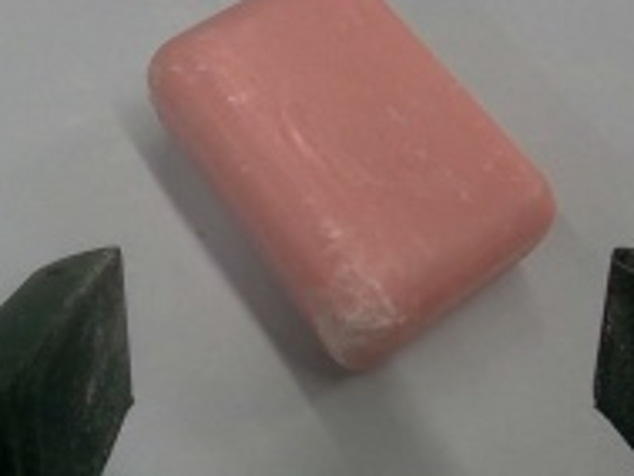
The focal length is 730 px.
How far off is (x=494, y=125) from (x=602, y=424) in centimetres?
6.4

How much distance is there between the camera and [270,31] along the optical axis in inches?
5.81

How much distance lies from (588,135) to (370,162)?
2.65 inches

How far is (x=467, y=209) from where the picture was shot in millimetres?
135

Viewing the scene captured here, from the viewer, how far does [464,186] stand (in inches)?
5.37

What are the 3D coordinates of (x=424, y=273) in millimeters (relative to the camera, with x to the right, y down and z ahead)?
(19, 6, 130)

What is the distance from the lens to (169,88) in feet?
0.48

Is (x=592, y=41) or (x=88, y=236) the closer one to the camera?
(x=88, y=236)

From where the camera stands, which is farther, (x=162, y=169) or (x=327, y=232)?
(x=162, y=169)

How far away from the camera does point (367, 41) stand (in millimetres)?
148

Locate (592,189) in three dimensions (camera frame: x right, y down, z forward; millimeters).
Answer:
(63, -11, 169)

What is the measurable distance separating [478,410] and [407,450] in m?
0.02

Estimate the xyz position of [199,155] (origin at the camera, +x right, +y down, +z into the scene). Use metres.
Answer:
(-0.023, -0.016, 0.144)

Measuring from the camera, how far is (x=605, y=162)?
0.17 metres

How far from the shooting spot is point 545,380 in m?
0.15

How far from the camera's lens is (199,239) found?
0.16m

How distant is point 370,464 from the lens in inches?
5.52

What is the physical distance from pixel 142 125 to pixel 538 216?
9.0cm

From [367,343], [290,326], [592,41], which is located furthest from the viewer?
[592,41]

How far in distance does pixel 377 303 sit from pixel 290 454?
0.04 meters

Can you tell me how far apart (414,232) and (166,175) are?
0.06 m

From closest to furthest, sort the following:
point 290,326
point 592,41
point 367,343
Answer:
point 367,343 < point 290,326 < point 592,41
